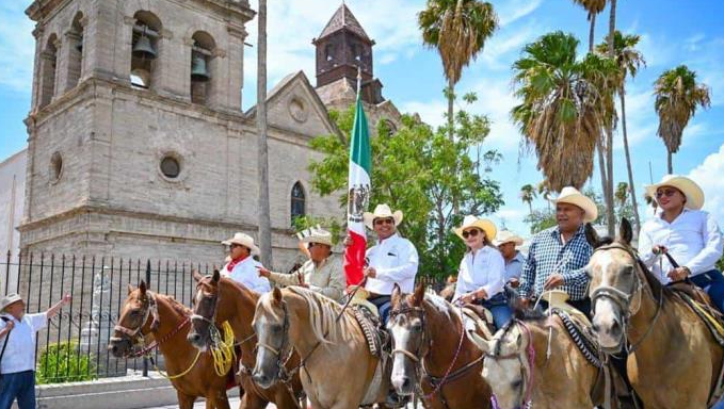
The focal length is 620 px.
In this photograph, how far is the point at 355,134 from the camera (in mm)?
10050

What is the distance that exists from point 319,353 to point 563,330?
7.35 feet

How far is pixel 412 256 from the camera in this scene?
22.9 feet

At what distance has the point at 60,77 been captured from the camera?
2421 centimetres

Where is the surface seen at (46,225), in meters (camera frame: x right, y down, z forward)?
(-12.02, 0.79, 23.44)

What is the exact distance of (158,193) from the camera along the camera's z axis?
2308cm

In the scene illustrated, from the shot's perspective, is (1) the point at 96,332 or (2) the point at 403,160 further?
(2) the point at 403,160

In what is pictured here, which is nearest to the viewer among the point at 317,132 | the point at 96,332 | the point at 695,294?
the point at 695,294

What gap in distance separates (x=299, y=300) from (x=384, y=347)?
1.20 meters

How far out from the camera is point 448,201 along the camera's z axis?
19058 mm

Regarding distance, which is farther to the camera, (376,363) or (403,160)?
(403,160)

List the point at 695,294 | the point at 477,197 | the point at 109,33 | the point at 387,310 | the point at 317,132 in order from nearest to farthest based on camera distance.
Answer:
the point at 695,294 < the point at 387,310 < the point at 477,197 < the point at 109,33 < the point at 317,132

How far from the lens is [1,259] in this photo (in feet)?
108

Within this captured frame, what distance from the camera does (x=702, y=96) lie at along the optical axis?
27533 millimetres

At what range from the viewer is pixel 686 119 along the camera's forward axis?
27.6 meters

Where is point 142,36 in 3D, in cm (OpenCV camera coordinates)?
(-844, -645, 2363)

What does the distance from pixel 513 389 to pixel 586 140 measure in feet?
42.9

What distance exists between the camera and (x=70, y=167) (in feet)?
74.4

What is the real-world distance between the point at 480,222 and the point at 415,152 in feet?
39.2

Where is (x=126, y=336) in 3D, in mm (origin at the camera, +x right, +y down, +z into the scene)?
(-2954, 1651, 7724)

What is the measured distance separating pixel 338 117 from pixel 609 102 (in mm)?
8564

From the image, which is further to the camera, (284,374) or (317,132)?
(317,132)

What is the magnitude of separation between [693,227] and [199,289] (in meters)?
4.88
